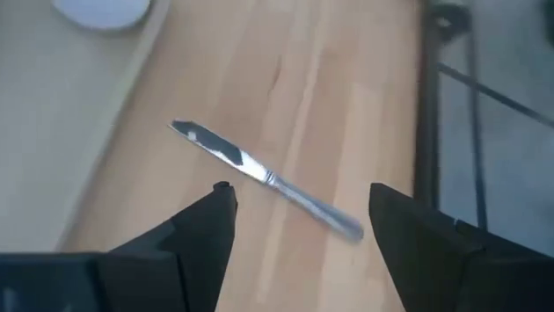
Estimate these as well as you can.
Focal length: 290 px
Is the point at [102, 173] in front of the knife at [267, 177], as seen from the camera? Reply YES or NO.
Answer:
YES
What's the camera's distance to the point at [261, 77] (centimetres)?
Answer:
30.6 cm.
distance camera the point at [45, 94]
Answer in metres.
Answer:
Roughly 0.224 m.
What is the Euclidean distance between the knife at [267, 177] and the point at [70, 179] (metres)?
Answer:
Somewhere around 0.160 m.
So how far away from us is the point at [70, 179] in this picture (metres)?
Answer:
About 0.213 m from the camera.
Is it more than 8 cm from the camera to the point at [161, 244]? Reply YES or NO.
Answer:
NO
